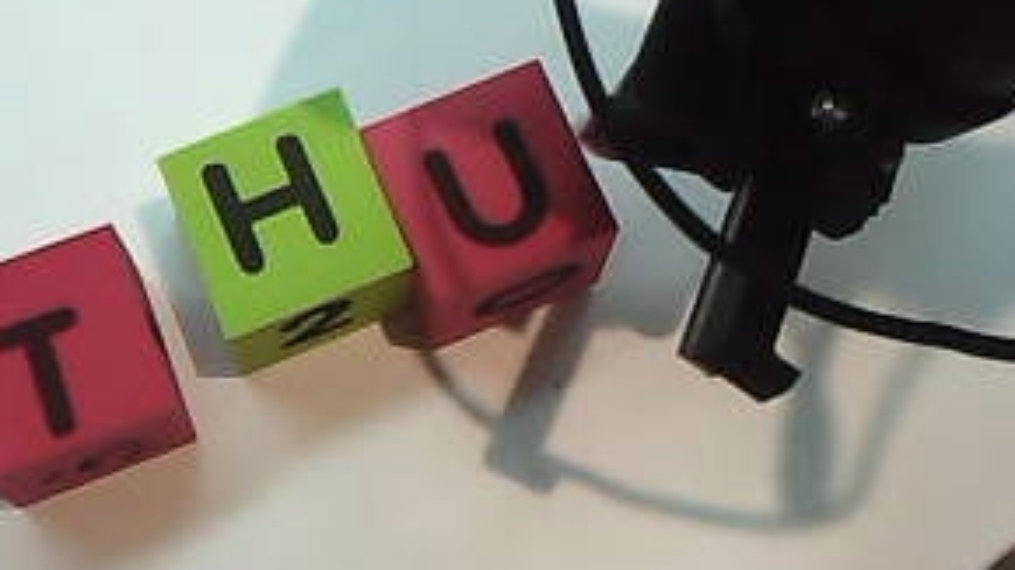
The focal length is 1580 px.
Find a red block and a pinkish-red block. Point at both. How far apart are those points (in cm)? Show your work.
Red block: pixel (50, 340), depth ≈ 38.8 cm
Pinkish-red block: pixel (484, 173), depth ≈ 40.0 cm
Gap in the image plane ≈ 11.5 cm
Depth gap = 40.0 − 38.8 = 1.2 cm
Straight-line distance = √(gap in the image plane² + depth gap²) = √(11.5² + 1.2²) = 11.6 cm
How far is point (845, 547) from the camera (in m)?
0.425
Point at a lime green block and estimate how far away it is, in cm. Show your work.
Location: (281, 208)
Opposite edges: (201, 266), (383, 192)
Span in pixels = √((383 − 201)² + (266 − 192)²) = 196 px
Actual span ≈ 4.9 cm
Distance = focal length × actual span ÷ span in pixels = 1580 × 4.9 ÷ 196 = 39.5 cm
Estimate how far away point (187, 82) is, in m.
0.462
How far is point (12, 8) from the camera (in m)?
0.468
